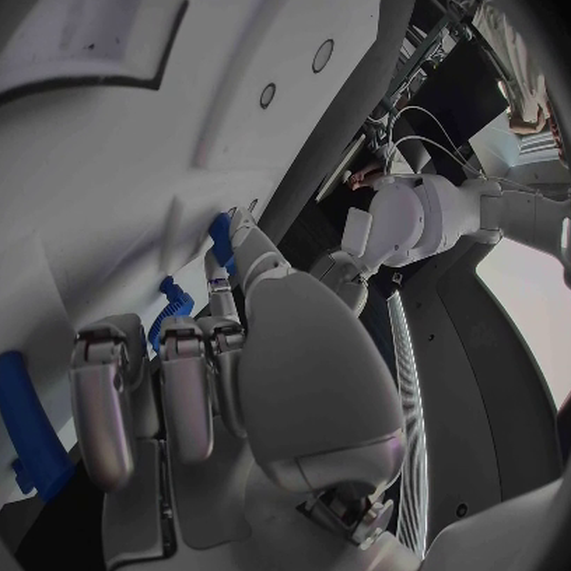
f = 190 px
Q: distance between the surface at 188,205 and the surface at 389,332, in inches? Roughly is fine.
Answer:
101
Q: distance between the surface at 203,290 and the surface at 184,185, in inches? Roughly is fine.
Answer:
7
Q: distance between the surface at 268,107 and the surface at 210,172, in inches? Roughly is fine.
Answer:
2
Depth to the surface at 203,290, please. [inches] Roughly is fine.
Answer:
10
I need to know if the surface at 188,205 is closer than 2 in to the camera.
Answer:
no
